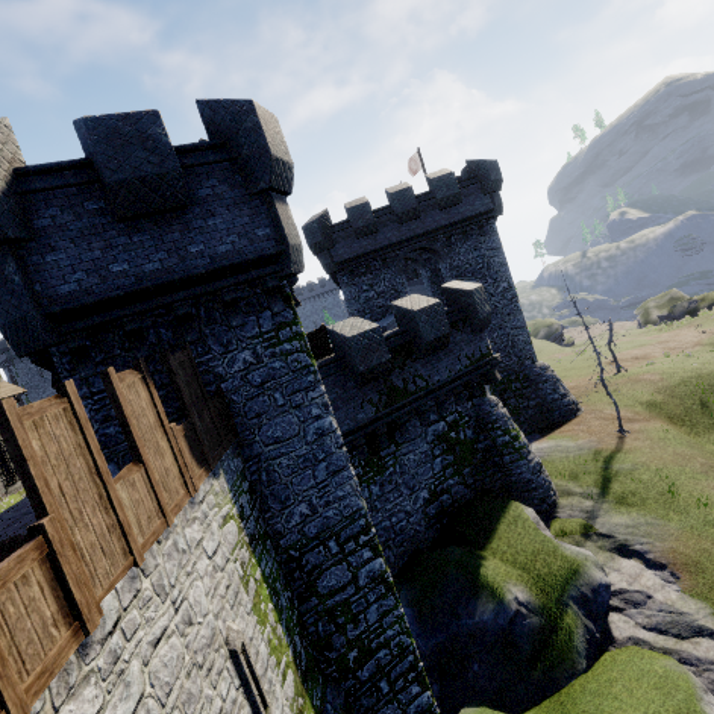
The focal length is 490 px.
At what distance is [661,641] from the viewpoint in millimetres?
14102

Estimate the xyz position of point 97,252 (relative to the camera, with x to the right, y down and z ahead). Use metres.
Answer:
(-4.78, -1.94, 8.81)

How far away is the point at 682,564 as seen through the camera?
15.9 m

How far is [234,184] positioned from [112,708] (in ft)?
29.2

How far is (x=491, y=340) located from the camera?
29416 mm

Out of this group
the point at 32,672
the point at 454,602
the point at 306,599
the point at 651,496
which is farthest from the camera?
the point at 651,496

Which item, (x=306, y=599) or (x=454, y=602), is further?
(x=454, y=602)

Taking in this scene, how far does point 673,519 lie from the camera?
17723 millimetres

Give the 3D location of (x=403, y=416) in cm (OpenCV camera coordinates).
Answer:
(175, 219, 1835)

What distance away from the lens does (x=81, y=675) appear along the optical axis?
13.9 ft

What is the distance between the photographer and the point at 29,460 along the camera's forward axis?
4.32m

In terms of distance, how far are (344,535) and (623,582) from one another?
1049 centimetres

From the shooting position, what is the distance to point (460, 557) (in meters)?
16.9

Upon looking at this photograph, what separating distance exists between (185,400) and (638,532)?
55.6 feet

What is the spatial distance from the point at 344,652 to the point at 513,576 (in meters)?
7.15

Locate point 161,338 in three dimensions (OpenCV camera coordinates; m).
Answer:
(-3.96, -0.38, 9.73)

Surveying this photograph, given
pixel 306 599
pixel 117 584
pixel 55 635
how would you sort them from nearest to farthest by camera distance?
pixel 55 635 → pixel 117 584 → pixel 306 599

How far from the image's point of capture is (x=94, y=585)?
471 cm

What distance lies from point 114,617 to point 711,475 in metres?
22.5

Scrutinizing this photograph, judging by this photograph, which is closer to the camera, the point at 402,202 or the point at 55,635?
the point at 55,635

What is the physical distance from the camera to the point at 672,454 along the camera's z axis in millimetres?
21758

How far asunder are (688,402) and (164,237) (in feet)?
93.0
